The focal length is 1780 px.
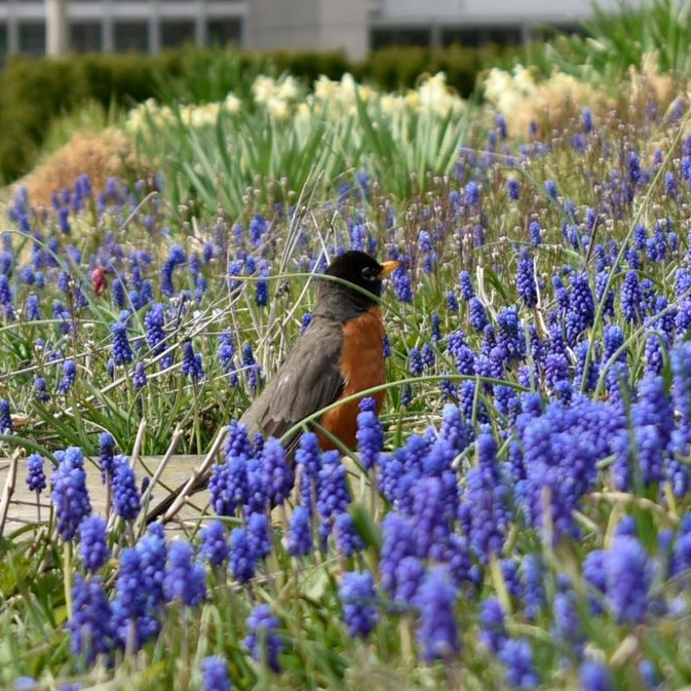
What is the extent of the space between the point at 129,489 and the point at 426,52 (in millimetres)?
13496

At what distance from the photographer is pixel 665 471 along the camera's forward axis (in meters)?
2.49

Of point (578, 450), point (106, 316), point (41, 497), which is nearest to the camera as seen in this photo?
point (578, 450)

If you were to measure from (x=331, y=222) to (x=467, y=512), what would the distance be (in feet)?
11.1

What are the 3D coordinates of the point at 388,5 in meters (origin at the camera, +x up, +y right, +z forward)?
(4.85, 0.61, 25.26)

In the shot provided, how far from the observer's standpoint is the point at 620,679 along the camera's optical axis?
189 centimetres

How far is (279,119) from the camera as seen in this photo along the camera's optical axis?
9.26 meters

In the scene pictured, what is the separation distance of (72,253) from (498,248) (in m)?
1.44

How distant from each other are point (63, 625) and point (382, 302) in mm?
1830

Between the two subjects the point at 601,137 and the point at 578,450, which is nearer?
the point at 578,450

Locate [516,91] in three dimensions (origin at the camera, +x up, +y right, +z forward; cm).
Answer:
(135, 91, 939)

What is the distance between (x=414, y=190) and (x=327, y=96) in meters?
3.32

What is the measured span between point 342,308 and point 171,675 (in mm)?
1678

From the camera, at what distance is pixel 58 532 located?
2770mm

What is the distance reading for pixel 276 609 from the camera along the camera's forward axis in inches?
95.1

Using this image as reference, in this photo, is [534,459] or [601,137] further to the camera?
[601,137]

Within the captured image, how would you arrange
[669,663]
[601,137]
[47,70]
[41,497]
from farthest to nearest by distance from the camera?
[47,70], [601,137], [41,497], [669,663]

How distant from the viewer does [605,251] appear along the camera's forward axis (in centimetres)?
453

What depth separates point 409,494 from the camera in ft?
8.11

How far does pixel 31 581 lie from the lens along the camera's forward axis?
10.3 ft

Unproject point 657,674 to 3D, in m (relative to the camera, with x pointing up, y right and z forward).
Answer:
(-0.35, 0.33, 1.89)

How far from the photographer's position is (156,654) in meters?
2.41

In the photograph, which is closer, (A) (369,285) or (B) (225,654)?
(B) (225,654)
